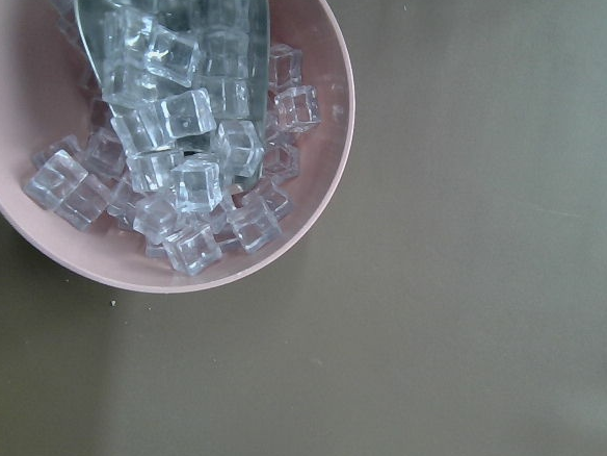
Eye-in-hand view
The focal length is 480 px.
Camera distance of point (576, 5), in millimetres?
Somewhere near 393 millimetres.
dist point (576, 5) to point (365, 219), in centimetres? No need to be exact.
roughly 25 centimetres
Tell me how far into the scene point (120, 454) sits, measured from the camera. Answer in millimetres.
It's 348 millimetres away.
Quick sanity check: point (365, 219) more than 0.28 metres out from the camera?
yes
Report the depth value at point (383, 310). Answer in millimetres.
378 millimetres from the camera.
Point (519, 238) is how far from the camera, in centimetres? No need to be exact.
40 centimetres or so.
